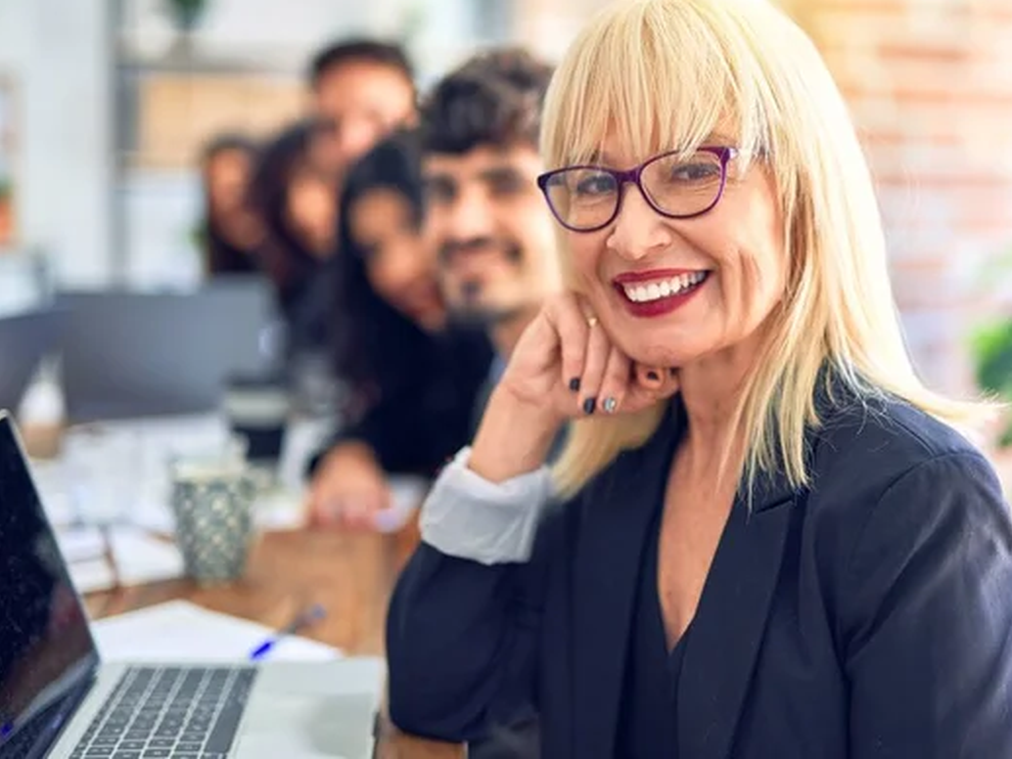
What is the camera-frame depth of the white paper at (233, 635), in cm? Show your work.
Edges: (97, 647), (335, 647)
Actual size parallel to the image plane: about 24.8 cm
Size in pixels = 335 - 97 = 238 px
Focal length: about 1270 px
Depth = focal length * actual size / size in pixels = 1270 * 24.8 / 238 = 132.3 cm
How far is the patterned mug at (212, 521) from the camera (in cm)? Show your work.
Edges: (208, 454), (224, 582)
Actual size parallel to the image plane: about 15.3 cm
Size in pixels = sqrt((224 - 208)^2 + (582 - 454)^2) = 129 px
Depth = focal length * actual size / size in pixels = 1270 * 15.3 / 129 = 150.6 cm
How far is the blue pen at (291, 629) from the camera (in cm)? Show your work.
Edges: (248, 657), (324, 607)
Actual size parallel to the image plane: about 9.9 cm
Size in pixels = sqrt((324 - 248)^2 + (657 - 607)^2) = 91 px
Depth = focal length * actual size / size in pixels = 1270 * 9.9 / 91 = 138.2 cm
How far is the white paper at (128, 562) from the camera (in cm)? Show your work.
Edges: (66, 562), (176, 544)
Actual size parallel to the image plane: about 13.9 cm
Size in pixels = sqrt((176 - 66)^2 + (562 - 544)^2) = 111 px
Depth = focal length * actual size / size in pixels = 1270 * 13.9 / 111 = 159.0 cm
